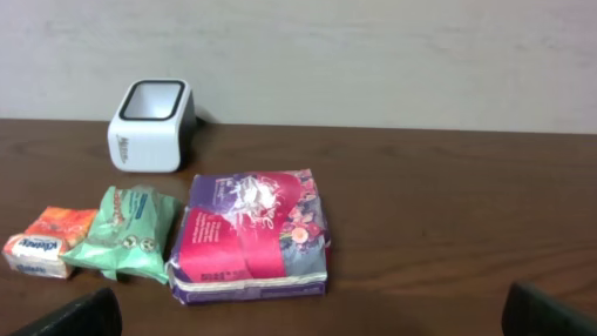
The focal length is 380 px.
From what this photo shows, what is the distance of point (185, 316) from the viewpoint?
292 mm

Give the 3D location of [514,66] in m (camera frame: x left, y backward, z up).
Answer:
(-0.317, -0.555, 0.149)

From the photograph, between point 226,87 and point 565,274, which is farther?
point 226,87

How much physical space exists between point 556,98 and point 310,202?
1.565 ft

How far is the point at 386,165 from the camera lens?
1.659ft

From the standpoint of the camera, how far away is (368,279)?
0.33 m

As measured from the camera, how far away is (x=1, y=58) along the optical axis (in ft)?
1.90

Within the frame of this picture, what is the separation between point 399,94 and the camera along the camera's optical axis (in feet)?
1.91

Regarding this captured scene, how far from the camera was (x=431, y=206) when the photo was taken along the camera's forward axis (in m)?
0.42

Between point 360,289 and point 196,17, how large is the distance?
16.95 inches

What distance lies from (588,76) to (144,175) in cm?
64.5

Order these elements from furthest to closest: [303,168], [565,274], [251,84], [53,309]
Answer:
[251,84] → [303,168] → [565,274] → [53,309]

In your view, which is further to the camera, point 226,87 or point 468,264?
point 226,87

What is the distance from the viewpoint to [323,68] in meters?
0.57

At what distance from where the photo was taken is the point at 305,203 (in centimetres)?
32.8

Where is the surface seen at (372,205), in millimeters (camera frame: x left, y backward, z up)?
(-83, -423, -42)

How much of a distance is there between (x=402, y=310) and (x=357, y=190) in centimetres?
17.8

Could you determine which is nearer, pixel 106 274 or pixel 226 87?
pixel 106 274

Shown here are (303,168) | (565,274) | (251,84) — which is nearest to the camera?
(565,274)

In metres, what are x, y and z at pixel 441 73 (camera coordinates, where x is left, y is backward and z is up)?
(-0.213, -0.565, 0.140)

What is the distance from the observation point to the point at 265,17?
537 millimetres

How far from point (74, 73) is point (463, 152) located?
0.59 m

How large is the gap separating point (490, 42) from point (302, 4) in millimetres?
273
